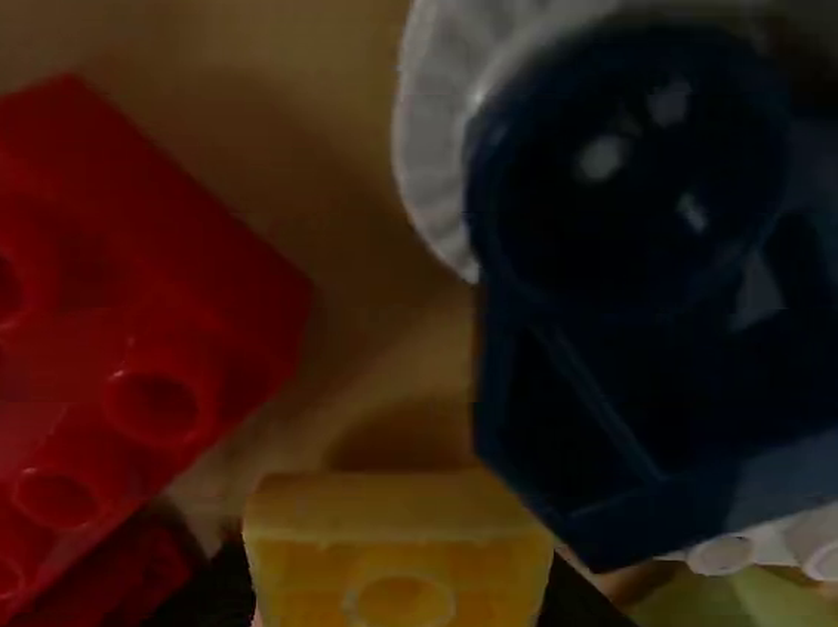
Q: how far to the yellow block at pixel (401, 593) from the fingertips
Answer in mm. A rough figure will do. Spell it out.
A: twenty-six millimetres
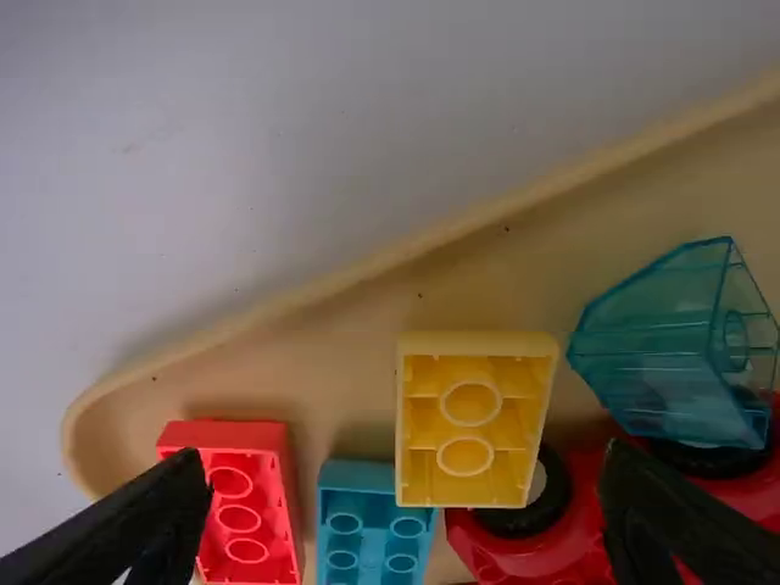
Q: how far to the blue brick at pixel (372, 525) from the fingertips
Answer in mm. A rough figure will do. Spell it out.
A: forty-four millimetres
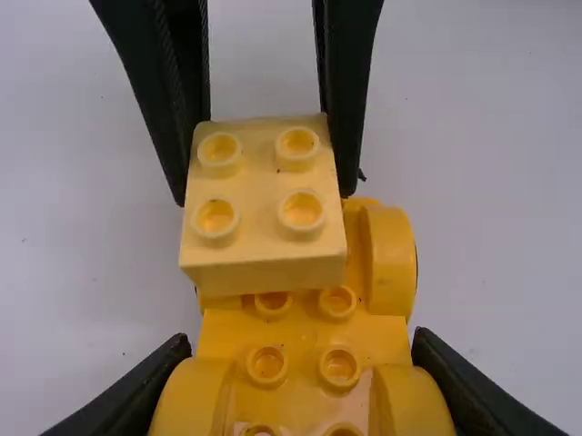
Q: how far to the pale yellow block at pixel (262, 191) from the fingertips
Answer in mm. A rough figure will do. Spell it out.
A: forty-six millimetres
